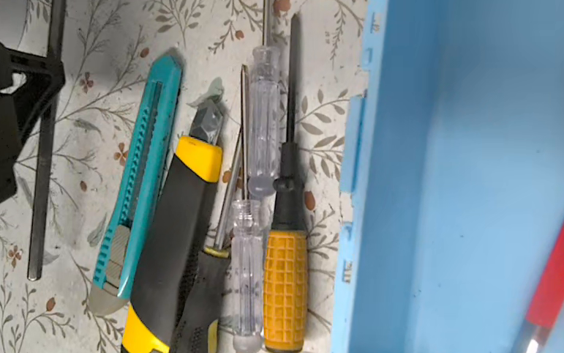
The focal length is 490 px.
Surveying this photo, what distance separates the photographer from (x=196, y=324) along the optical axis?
0.266m

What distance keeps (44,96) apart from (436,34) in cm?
22.4

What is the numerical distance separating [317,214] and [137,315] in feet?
0.400

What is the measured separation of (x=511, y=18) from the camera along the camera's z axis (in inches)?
8.20

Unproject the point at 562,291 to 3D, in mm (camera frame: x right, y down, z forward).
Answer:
(108, 41, 194)

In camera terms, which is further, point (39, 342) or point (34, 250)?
point (39, 342)

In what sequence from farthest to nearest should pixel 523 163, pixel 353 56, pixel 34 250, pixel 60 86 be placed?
pixel 34 250
pixel 60 86
pixel 353 56
pixel 523 163

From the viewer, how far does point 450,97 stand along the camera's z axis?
220mm

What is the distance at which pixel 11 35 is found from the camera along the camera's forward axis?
37.9 centimetres

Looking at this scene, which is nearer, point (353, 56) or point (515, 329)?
point (515, 329)

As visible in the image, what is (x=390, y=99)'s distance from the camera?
0.176 meters

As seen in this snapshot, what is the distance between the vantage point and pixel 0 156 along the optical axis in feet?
0.732

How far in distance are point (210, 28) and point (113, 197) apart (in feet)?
0.407

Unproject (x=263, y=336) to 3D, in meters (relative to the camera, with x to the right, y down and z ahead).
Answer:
(-0.010, 0.077, 0.260)

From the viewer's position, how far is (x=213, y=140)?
286 millimetres

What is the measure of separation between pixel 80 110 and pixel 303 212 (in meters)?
0.192

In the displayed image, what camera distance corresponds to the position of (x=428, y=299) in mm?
223

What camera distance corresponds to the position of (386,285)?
19.6 centimetres

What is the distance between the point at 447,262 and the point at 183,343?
0.141m

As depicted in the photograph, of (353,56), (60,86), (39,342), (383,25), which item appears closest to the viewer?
(383,25)

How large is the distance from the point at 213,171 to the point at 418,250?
0.119 meters

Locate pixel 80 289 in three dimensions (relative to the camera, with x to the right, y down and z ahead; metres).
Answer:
(-0.139, 0.072, 0.342)

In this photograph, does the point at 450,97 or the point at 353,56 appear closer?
the point at 450,97
